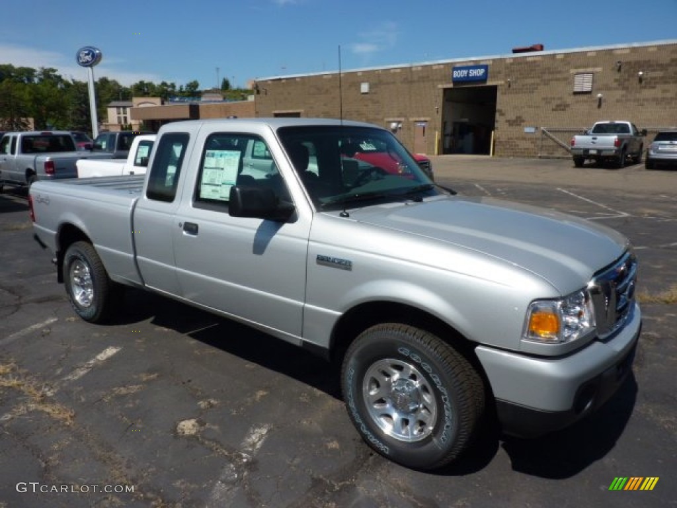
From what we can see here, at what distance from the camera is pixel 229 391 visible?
3.87m

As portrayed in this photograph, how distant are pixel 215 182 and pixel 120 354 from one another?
1.79 metres

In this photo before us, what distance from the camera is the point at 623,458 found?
10.1 ft

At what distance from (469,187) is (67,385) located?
15619 millimetres

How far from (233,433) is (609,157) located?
2404 centimetres

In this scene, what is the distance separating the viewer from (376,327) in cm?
299

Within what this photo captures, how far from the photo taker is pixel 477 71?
33.0 meters

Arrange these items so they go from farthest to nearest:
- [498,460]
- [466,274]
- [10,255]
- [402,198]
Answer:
[10,255]
[402,198]
[498,460]
[466,274]

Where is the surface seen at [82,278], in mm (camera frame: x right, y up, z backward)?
(-2502, -243, -5227)

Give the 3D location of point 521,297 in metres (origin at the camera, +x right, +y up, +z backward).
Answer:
(0.84, -0.20, -2.43)

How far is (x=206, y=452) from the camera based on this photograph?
3143 millimetres

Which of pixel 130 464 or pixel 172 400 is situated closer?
pixel 130 464

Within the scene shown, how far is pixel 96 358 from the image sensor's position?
4434 millimetres

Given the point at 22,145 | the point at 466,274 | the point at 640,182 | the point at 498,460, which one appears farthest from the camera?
the point at 640,182

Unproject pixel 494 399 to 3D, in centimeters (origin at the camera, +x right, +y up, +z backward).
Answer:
(77, -71, -262)

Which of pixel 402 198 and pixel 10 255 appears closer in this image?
pixel 402 198

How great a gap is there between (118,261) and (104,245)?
0.79ft

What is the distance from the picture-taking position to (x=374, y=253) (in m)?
2.90

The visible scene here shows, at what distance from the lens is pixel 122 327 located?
5137 mm

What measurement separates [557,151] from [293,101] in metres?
20.3

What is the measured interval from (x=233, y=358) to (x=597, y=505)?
2.82 metres

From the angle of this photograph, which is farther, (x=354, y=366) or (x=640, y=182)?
(x=640, y=182)

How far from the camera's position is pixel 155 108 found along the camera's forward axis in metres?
67.2
